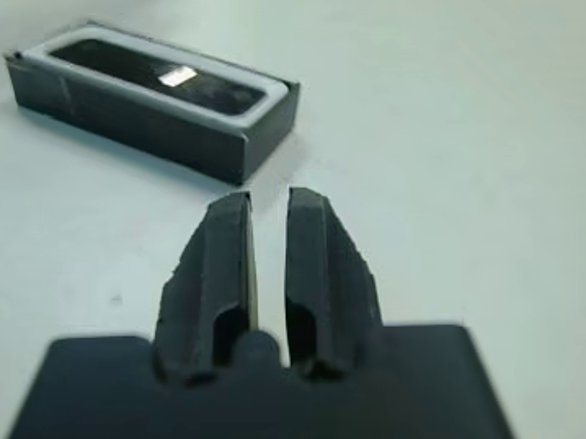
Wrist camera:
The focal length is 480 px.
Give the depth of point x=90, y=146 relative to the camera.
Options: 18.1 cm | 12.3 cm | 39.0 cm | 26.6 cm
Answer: 18.1 cm
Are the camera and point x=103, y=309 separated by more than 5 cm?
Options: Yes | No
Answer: Yes
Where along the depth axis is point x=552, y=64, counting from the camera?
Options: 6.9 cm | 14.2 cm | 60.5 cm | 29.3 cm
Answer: 29.3 cm
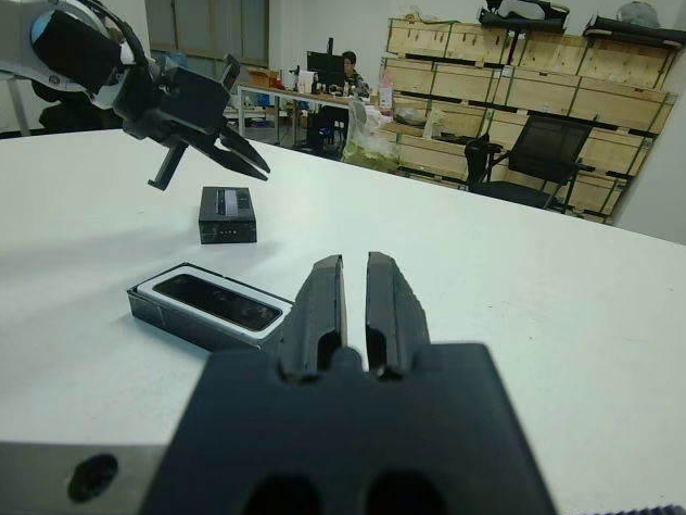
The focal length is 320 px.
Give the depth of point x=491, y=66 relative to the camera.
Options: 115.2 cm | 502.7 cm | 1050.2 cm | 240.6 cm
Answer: 240.6 cm
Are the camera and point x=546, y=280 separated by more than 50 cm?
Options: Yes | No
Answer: No
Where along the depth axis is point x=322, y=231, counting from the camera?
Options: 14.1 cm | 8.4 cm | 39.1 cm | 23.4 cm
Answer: 39.1 cm
